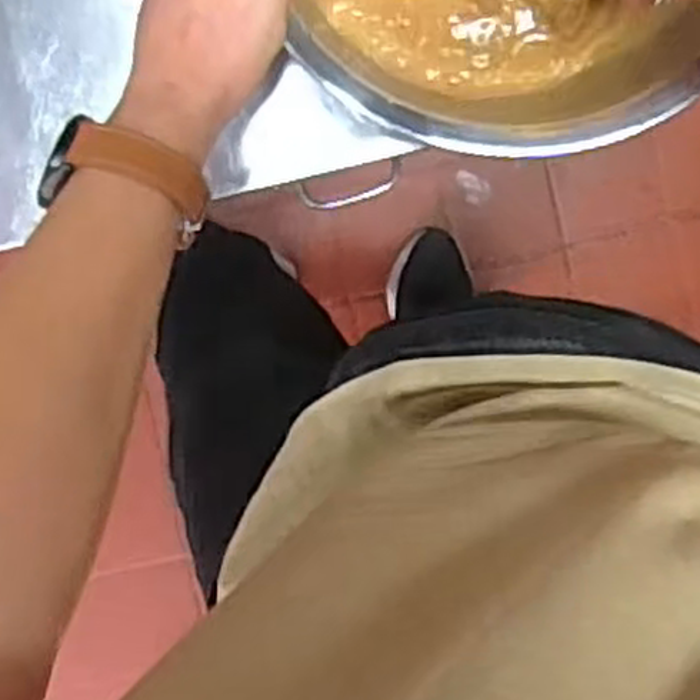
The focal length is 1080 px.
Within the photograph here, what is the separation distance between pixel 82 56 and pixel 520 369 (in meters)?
0.334

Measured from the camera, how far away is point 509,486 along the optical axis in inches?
16.13

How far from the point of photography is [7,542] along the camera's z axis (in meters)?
0.371

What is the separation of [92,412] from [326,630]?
0.127m

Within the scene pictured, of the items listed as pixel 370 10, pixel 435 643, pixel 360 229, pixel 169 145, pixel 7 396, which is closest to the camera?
pixel 435 643

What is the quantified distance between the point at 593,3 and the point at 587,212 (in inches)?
33.69

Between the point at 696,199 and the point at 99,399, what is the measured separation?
3.842 feet

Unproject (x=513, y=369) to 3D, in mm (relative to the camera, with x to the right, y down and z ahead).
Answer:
(85, 9, 563)

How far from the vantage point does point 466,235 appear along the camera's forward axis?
1.461 m

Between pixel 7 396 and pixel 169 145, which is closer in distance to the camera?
pixel 7 396

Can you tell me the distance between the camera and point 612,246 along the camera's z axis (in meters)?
1.452

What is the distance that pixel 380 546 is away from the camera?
1.273 ft

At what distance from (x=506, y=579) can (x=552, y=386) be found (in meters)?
0.219

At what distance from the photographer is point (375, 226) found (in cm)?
147.6

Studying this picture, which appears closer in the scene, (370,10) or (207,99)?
(207,99)

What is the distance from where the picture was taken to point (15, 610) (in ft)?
1.193

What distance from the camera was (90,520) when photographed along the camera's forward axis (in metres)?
0.410

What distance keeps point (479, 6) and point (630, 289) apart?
909 mm

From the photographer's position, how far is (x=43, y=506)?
384 millimetres

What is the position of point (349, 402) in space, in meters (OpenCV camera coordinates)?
(-0.001, 0.027, 0.590)

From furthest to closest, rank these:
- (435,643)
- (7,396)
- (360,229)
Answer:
(360,229) → (7,396) → (435,643)

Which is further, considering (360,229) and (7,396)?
(360,229)

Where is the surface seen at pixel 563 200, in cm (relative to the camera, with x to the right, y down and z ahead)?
(28.7, -20.2, 143.9)
